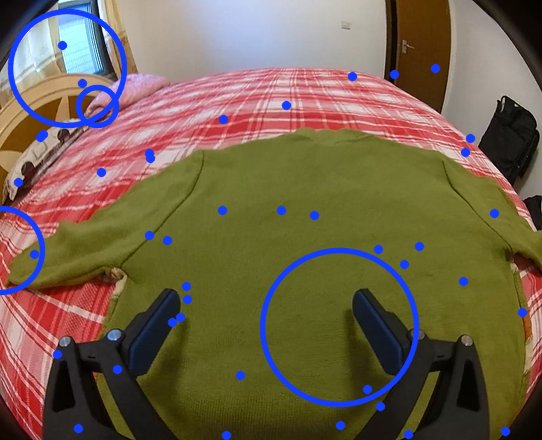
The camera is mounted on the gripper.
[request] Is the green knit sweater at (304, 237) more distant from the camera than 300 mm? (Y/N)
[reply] N
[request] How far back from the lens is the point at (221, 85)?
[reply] approximately 657 mm
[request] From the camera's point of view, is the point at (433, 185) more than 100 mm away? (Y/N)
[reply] Y
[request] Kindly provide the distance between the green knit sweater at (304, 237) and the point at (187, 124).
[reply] approximately 368 mm
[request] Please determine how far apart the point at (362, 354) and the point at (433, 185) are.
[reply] approximately 203 mm
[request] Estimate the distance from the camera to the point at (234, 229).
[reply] approximately 166 mm
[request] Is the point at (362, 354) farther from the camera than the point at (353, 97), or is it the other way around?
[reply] the point at (353, 97)
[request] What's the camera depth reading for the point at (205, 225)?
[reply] approximately 171 mm
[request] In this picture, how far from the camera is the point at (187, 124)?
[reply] approximately 371 mm
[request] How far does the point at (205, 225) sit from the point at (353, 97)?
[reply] approximately 516 mm
